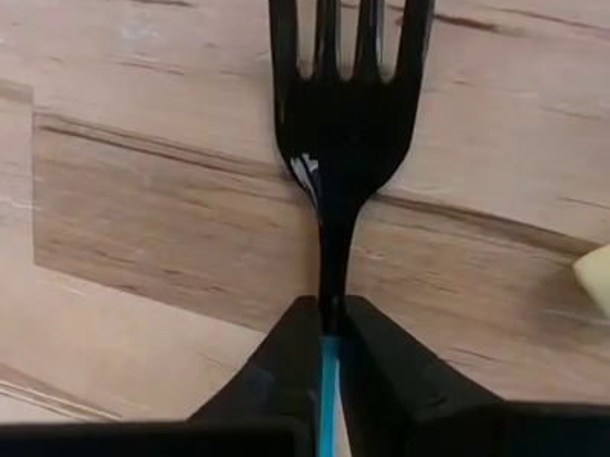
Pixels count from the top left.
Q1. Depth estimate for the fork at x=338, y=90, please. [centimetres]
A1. About 8.9cm.

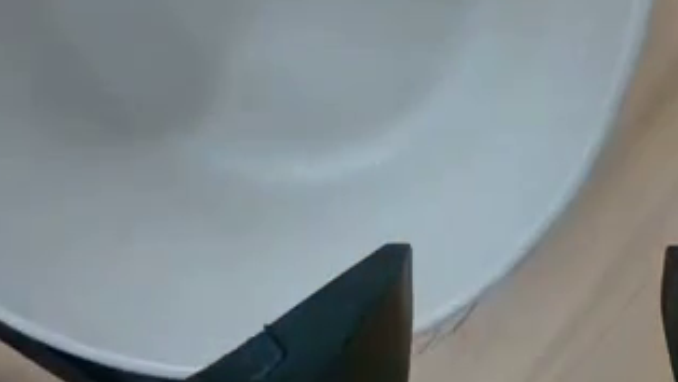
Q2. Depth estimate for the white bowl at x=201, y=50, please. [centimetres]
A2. About 20.1cm.

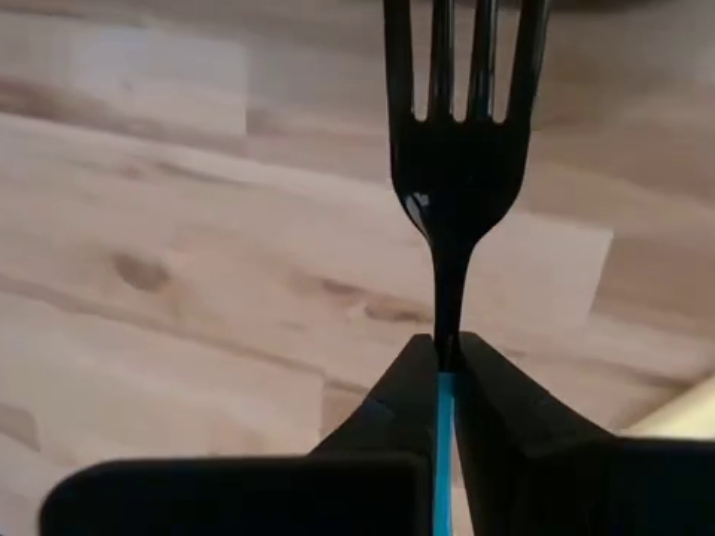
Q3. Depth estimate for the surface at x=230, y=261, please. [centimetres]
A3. About 22.3cm.

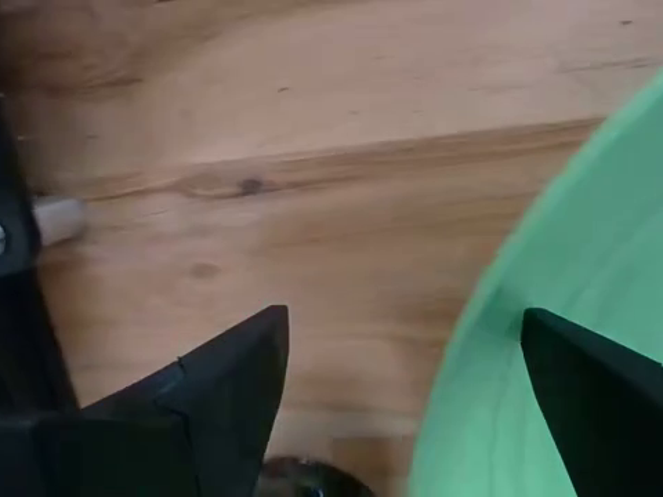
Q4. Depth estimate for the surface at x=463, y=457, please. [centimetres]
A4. About 12.0cm.

